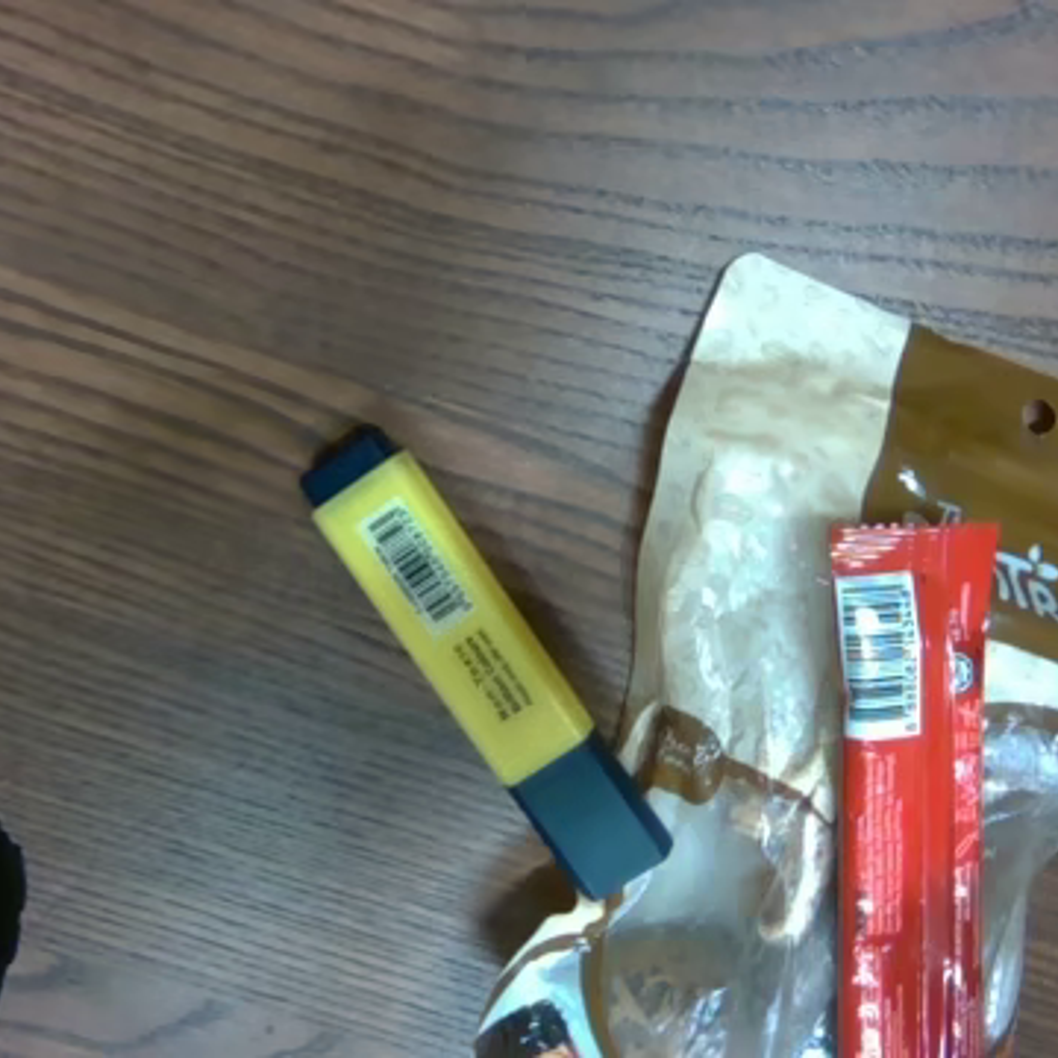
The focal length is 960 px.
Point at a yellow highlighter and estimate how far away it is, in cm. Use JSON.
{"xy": [386, 518], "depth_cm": 20.4}
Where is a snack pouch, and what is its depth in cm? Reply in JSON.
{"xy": [850, 421], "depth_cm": 20.2}
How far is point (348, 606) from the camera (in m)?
0.22
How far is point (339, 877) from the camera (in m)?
0.24
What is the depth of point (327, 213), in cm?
20.6
